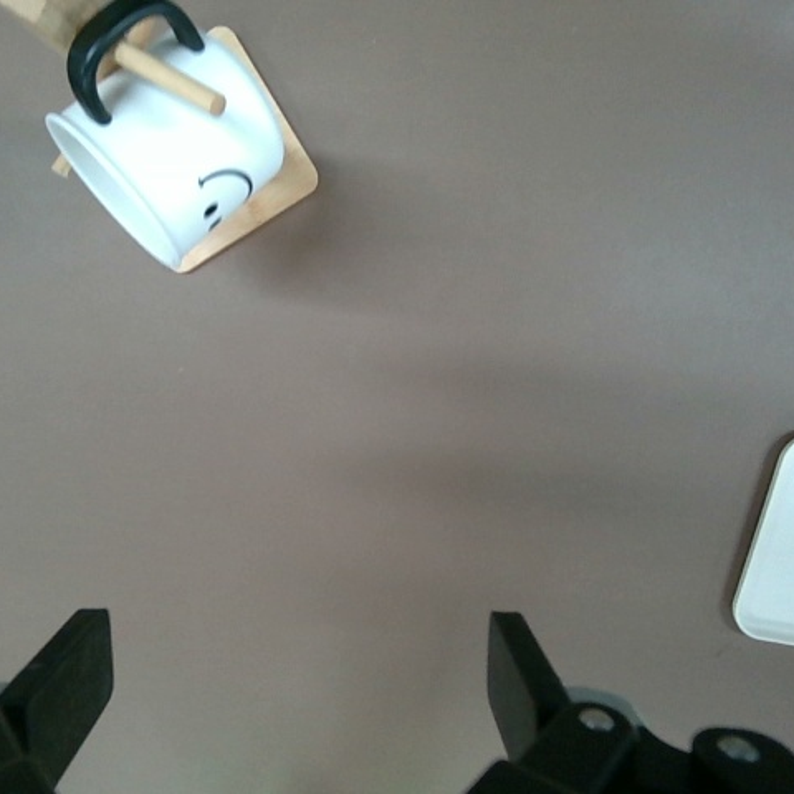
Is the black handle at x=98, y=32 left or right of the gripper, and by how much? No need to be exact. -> 9 cm to the left
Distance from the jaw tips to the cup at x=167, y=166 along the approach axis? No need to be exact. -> 15 cm
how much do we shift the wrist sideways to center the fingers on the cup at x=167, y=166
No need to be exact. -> 7 cm to the left
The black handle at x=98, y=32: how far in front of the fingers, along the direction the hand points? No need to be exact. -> 13 cm
